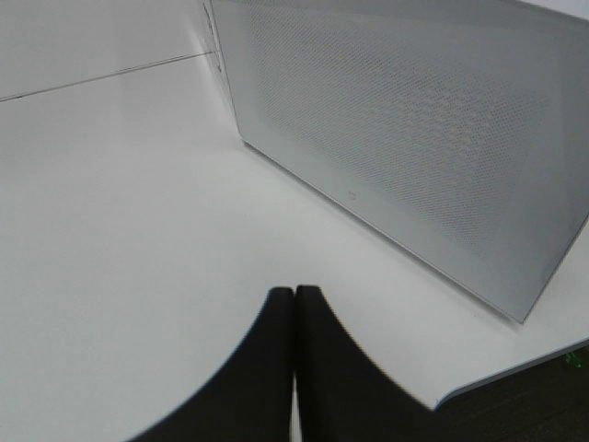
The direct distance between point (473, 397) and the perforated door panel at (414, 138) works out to 198 millimeters.
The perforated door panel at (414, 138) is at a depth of 317 millimeters.
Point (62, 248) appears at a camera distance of 455 millimeters.
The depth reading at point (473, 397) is 342 millimeters.
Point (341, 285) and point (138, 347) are 178 millimeters apart.
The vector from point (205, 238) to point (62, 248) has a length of 144 millimeters.
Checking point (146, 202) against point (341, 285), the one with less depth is point (341, 285).
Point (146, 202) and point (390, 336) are 285 millimeters apart.
